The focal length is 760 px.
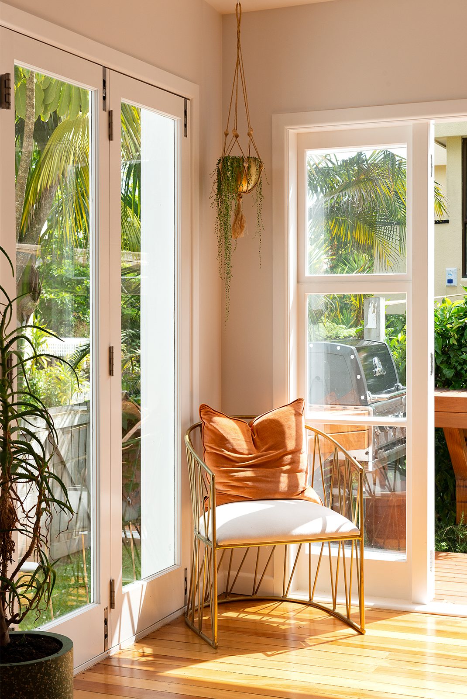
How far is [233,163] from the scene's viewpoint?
3.62 metres

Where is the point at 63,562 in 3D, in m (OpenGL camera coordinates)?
(-0.64, -0.80, -2.83)

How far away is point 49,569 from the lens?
2.20 metres

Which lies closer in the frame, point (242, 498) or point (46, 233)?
point (46, 233)

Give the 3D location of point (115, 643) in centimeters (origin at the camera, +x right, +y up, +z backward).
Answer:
(-49, -121, -311)

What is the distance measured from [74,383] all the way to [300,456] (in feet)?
3.91

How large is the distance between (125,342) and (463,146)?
13.7 feet

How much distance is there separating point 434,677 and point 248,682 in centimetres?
71

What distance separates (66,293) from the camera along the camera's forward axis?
2.84 m

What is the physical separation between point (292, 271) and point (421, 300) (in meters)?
0.66

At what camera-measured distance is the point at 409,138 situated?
367 centimetres

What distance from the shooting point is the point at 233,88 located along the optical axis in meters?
3.89

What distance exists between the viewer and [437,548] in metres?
4.84

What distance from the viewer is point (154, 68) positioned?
3.28 m

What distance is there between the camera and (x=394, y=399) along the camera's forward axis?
12.3ft

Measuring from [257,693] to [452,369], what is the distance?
3.09m

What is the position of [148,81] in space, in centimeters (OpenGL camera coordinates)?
(-36, 115, -325)

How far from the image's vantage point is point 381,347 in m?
3.76

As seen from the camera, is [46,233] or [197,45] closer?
[46,233]

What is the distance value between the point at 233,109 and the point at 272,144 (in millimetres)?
300
